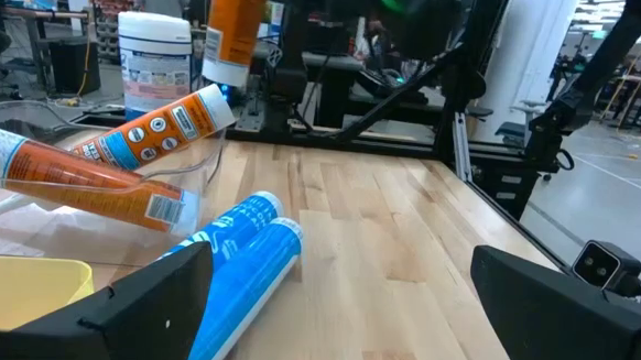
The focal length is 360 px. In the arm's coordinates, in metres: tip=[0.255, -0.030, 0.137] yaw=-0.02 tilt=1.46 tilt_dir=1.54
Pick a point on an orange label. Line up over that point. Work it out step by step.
Orange label: at (43, 165)
Spot straight below the gripper: below the image
Gap right in the image ≈ -0.231 m
Gap up in the image ≈ 0.185 m
Image right, in the arm's axes = (cos(yaw), sin(yaw)) = (cos(-0.02), sin(-0.02)) = (1.000, -0.020)
Image up, in the arm's axes = (-sin(yaw), cos(yaw)) = (0.020, 1.000)
Move = gap right × image right + gap up × image up = -0.231 × (1.000, -0.020) + 0.185 × (0.020, 1.000) = (-0.227, 0.190) m
Target = tip + move = (0.255, -0.030) + (-0.227, 0.190) = (0.028, 0.160) m
Length of the move = √((-0.227)² + 0.190²) = 0.296 m
Lined up before moving (within 0.02 m)? 0.296 ≥ 0.02, so no
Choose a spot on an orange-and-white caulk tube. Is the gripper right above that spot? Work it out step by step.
Orange-and-white caulk tube: at (137, 143)
Spot straight below the gripper: below the image
Gap right in the image ≈ -0.181 m
Gap up in the image ≈ 0.248 m
Image right, in the arm's axes = (cos(yaw), sin(yaw)) = (cos(-0.02), sin(-0.02)) = (1.000, -0.020)
Image up, in the arm's axes = (-sin(yaw), cos(yaw)) = (0.020, 1.000)
Move = gap right × image right + gap up × image up = -0.181 × (1.000, -0.020) + 0.248 × (0.020, 1.000) = (-0.176, 0.252) m
Target = tip + move = (0.255, -0.030) + (-0.176, 0.252) = (0.079, 0.222) m
Length of the move = √((-0.176)² + 0.252²) = 0.307 m
Lined up (within 0.02 m)? 0.307 ≥ 0.02, so no
